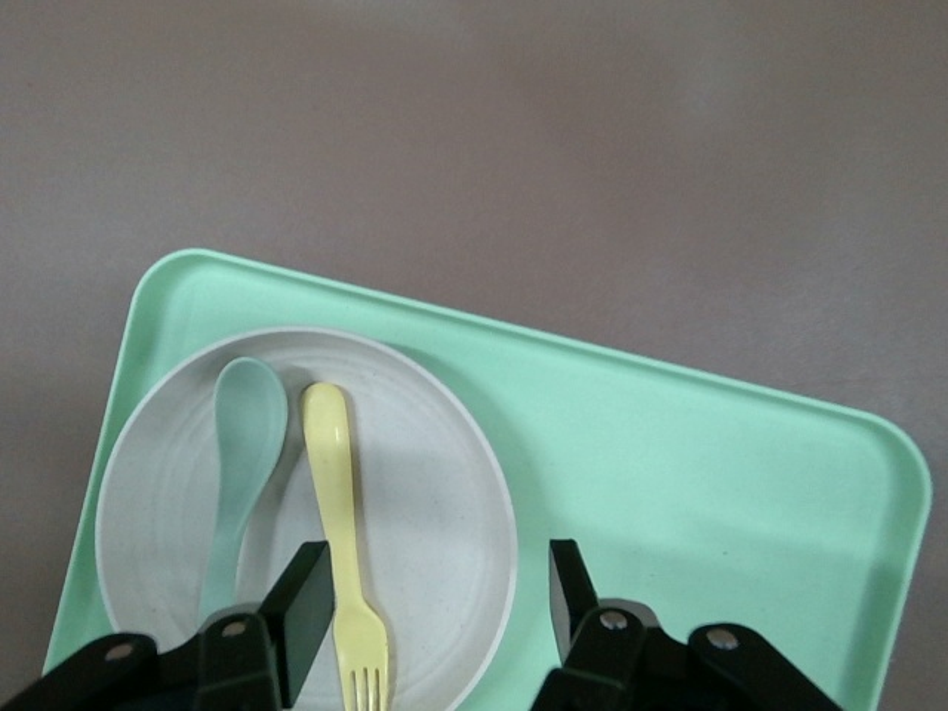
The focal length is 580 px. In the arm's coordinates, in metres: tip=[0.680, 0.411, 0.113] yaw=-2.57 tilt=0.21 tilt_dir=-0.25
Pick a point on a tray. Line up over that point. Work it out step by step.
Tray: at (719, 499)
Going straight down, the gripper lands at: (482, 495)
Gap right in the picture ≈ 0.106 m
Gap up in the picture ≈ -0.003 m
Picture right, in the arm's axes = (cos(yaw), sin(yaw)) = (cos(-2.57), sin(-2.57)) = (-0.841, -0.541)
Picture up, in the arm's axes = (-sin(yaw), cos(yaw)) = (0.541, -0.841)
Move = gap right · picture right + gap up · picture up = 0.106 · (-0.841, -0.541) + (-0.003) · (0.541, -0.841) = (-0.091, -0.055) m
Target = tip + move = (0.680, 0.411) + (-0.091, -0.055) = (0.589, 0.356) m
Length of the move = √((-0.091)² + (-0.055)²) = 0.106 m
Already lined up (within 0.02 m)? 0.106 ≥ 0.02, so no
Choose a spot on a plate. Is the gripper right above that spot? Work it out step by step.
Plate: at (436, 526)
Going straight down, the gripper lands at: (482, 495)
Gap right in the picture ≈ -0.023 m
Gap up in the picture ≈ -0.017 m
Picture right, in the arm's axes = (cos(yaw), sin(yaw)) = (cos(-2.57), sin(-2.57)) = (-0.841, -0.541)
Picture up, in the arm's axes = (-sin(yaw), cos(yaw)) = (0.541, -0.841)
Move = gap right · picture right + gap up · picture up = -0.023 · (-0.841, -0.541) + (-0.017) · (0.541, -0.841) = (0.010, 0.027) m
Target = tip + move = (0.680, 0.411) + (0.010, 0.027) = (0.690, 0.438) m
Length of the move = √(0.010² + 0.027²) = 0.029 m
Lined up (within 0.02 m)? 0.029 ≥ 0.02, so no
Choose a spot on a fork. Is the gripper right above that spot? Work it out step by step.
Fork: at (360, 633)
Going straight down, the gripper lands at: (482, 495)
Gap right in the picture ≈ -0.058 m
Gap up in the picture ≈ -0.066 m
Picture right, in the arm's axes = (cos(yaw), sin(yaw)) = (cos(-2.57), sin(-2.57)) = (-0.841, -0.541)
Picture up, in the arm's axes = (-sin(yaw), cos(yaw)) = (0.541, -0.841)
Move = gap right · picture right + gap up · picture up = -0.058 · (-0.841, -0.541) + (-0.066) · (0.541, -0.841) = (0.013, 0.087) m
Target = tip + move = (0.680, 0.411) + (0.013, 0.087) = (0.693, 0.498) m
Length of the move = √(0.013² + 0.087²) = 0.088 m
Lined up (within 0.02 m)? 0.088 ≥ 0.02, so no
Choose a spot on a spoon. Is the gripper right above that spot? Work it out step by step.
Spoon: at (252, 411)
Going straight down, the gripper lands at: (482, 495)
Gap right in the picture ≈ -0.110 m
Gap up in the picture ≈ 0.039 m
Picture right, in the arm's axes = (cos(yaw), sin(yaw)) = (cos(-2.57), sin(-2.57)) = (-0.841, -0.541)
Picture up, in the arm's axes = (-sin(yaw), cos(yaw)) = (0.541, -0.841)
Move = gap right · picture right + gap up · picture up = -0.110 · (-0.841, -0.541) + 0.039 · (0.541, -0.841) = (0.114, 0.027) m
Target = tip + move = (0.680, 0.411) + (0.114, 0.027) = (0.794, 0.438) m
Length of the move = √(0.114² + 0.027²) = 0.117 m
Lined up (within 0.02 m)? 0.117 ≥ 0.02, so no
